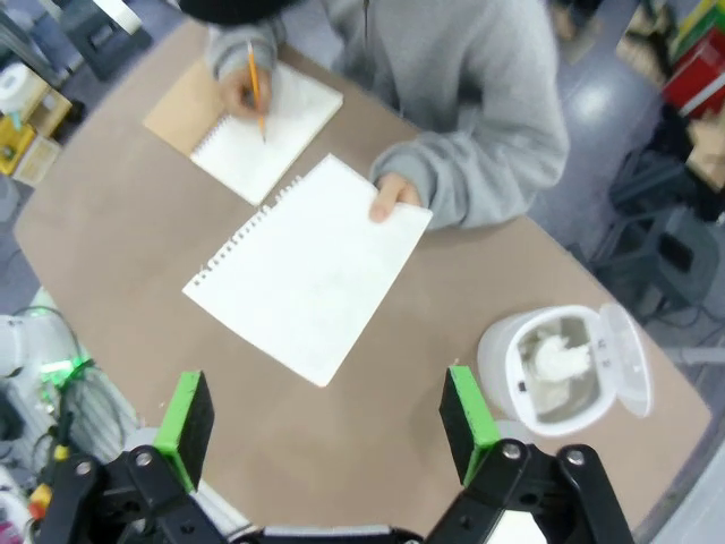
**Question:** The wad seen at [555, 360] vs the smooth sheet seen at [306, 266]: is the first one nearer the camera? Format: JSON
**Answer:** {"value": false}

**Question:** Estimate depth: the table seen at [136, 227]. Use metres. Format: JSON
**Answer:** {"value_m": 0.570}

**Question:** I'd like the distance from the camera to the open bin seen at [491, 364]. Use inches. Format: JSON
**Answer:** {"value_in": 18.0}

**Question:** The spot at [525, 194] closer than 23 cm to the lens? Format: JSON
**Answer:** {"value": false}

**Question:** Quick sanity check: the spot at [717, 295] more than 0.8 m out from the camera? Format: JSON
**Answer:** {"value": true}

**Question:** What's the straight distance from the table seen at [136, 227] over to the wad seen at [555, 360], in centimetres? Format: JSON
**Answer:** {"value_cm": 60.7}

